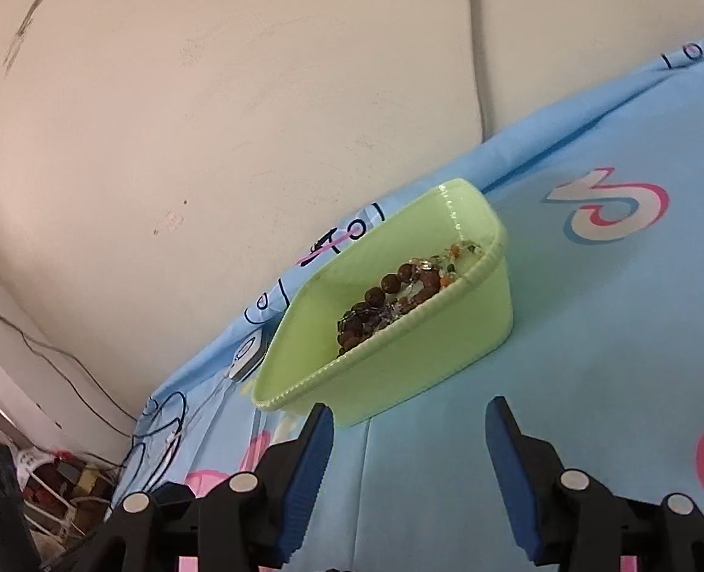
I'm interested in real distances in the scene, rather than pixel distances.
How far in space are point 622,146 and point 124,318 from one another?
0.754 m

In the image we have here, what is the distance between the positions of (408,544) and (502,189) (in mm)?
309

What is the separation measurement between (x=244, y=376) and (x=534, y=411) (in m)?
0.377

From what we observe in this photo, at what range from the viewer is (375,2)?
0.304 m

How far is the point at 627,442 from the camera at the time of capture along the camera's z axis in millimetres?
96

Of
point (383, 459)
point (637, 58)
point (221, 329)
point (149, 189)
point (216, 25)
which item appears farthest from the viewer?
point (221, 329)

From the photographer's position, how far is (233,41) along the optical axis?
0.344m

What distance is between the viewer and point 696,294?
0.110 metres

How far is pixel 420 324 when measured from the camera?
0.534 feet

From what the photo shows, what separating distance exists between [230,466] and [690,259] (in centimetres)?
36.9

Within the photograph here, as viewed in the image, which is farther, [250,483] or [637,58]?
[637,58]

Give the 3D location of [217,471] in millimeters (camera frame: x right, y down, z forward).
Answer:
(-134, 170, 308)

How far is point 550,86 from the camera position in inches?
12.23

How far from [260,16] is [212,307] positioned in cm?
40.4

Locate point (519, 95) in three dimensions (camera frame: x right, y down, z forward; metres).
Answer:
(0.164, -0.203, 0.325)

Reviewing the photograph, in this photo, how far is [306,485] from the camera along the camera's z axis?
0.284 feet

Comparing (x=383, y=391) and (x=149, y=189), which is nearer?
(x=383, y=391)

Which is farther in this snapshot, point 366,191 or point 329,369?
point 366,191

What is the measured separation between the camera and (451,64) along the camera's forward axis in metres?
0.324

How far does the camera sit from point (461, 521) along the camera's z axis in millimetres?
122

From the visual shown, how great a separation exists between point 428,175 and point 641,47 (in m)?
0.298

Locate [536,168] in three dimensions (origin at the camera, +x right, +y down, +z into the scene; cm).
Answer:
(17.1, -11.6, 31.4)

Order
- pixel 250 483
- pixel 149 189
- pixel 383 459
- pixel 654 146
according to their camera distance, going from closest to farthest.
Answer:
pixel 250 483, pixel 383 459, pixel 654 146, pixel 149 189
